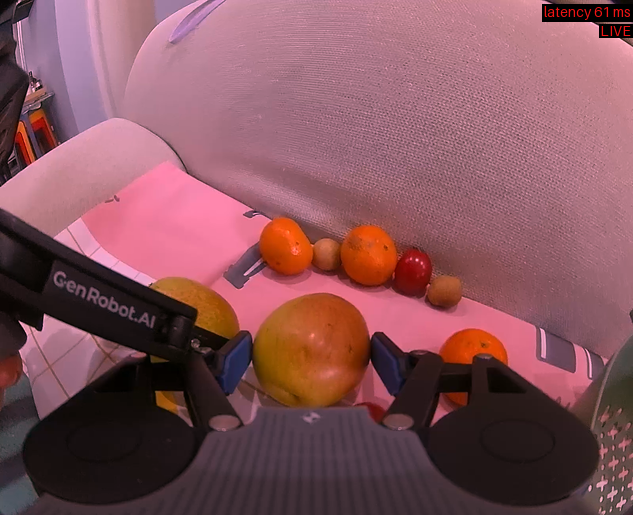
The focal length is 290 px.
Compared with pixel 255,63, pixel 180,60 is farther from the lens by 46 millimetres.
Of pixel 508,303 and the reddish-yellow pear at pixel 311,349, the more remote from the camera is pixel 508,303.
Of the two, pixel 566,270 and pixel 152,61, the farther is pixel 152,61.
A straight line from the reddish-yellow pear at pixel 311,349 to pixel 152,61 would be 474 millimetres long.
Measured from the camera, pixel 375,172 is 224 millimetres away.
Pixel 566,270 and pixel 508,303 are 57 millimetres apart.
